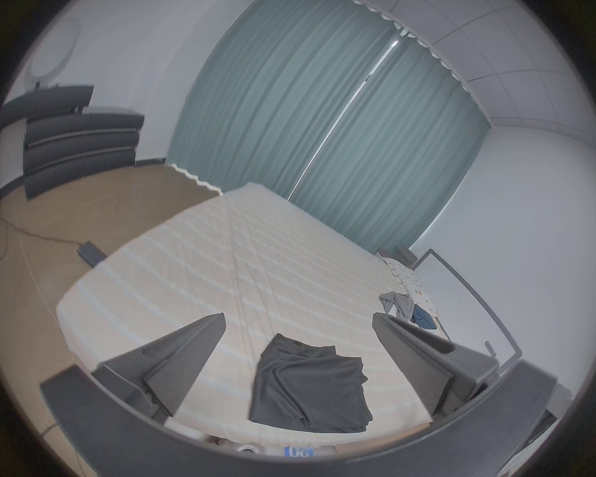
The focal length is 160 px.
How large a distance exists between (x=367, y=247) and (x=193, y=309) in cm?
198.3

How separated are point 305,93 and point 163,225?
1635 mm

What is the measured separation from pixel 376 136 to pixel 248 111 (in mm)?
1303

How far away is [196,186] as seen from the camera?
5.308 feet

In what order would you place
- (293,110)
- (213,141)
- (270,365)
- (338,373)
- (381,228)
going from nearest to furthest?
(270,365) → (338,373) → (293,110) → (213,141) → (381,228)

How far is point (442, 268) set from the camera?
4.323 feet

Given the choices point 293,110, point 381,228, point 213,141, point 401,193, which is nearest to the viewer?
point 293,110

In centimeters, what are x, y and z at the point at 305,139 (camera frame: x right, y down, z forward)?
(8.3, -97.5, 143.4)

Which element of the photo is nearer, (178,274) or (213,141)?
(178,274)

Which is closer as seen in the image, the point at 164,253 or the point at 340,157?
the point at 164,253

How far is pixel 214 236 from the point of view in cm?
54.9

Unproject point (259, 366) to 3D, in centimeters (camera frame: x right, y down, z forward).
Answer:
(-8.0, 27.2, 28.4)

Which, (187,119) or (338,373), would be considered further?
(187,119)

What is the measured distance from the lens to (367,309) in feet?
2.358

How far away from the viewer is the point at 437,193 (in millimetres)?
1537

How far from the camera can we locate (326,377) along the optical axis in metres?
0.328

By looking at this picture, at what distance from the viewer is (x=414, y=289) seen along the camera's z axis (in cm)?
115.4

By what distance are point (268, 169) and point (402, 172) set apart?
4.773 feet

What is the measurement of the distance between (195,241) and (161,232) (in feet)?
0.366

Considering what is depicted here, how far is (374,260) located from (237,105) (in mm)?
2071

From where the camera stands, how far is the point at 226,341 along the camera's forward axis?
0.304 metres

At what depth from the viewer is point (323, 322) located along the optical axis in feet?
1.674

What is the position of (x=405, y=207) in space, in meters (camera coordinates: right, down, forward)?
(1.283, -0.366, 1.674)
